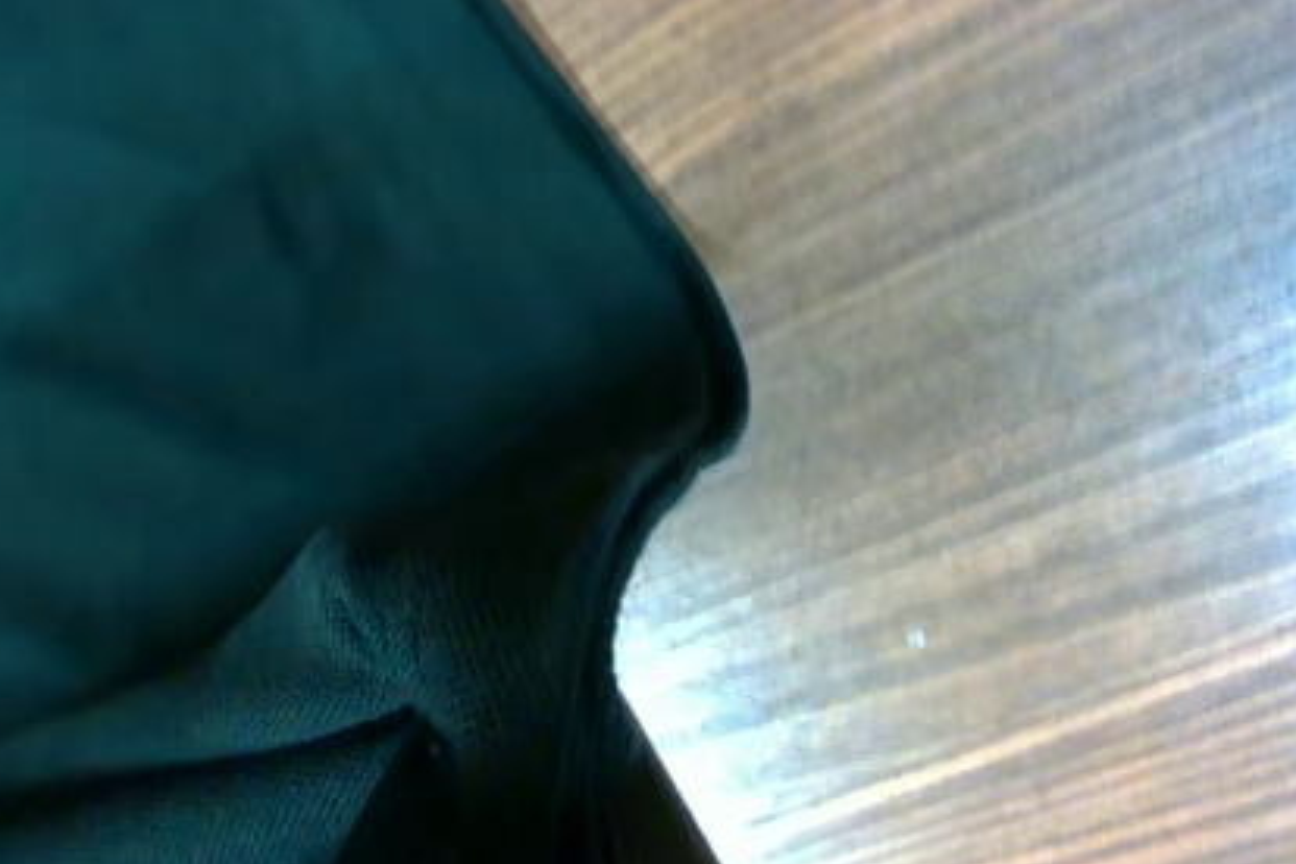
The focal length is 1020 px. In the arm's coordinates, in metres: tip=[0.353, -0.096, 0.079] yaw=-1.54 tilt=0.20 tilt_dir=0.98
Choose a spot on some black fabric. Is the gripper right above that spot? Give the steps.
Black fabric: at (151, 377)
Spot straight below the gripper: (627, 404)
Gap right in the image ≈ -0.091 m
Gap up in the image ≈ -0.002 m
Image right, in the arm's axes = (cos(yaw), sin(yaw)) = (cos(-1.54), sin(-1.54)) = (0.031, -1.000)
Image up, in the arm's axes = (-sin(yaw), cos(yaw)) = (1.000, 0.031)
Move = gap right × image right + gap up × image up = -0.091 × (0.031, -1.000) + (-0.002) × (1.000, 0.031) = (-0.005, 0.091) m
Goal = tip + move = (0.353, -0.096) + (-0.005, 0.091) = (0.348, -0.005) m
Distance to move = √((-0.005)² + 0.091²) = 0.091 m
Lined up (within 0.02 m)? 0.091 ≥ 0.02, so no
